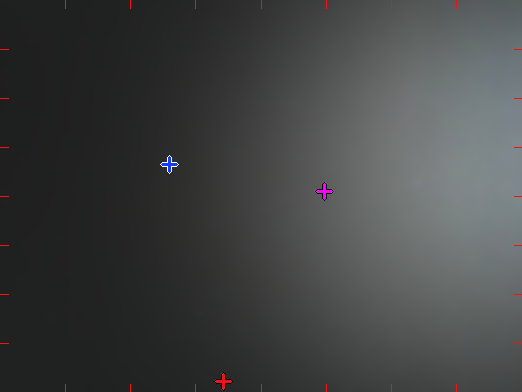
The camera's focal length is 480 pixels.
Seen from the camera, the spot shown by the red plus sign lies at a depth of 384 mm.
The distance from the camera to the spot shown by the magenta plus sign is 380 mm.
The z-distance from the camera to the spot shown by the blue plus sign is 376 mm.
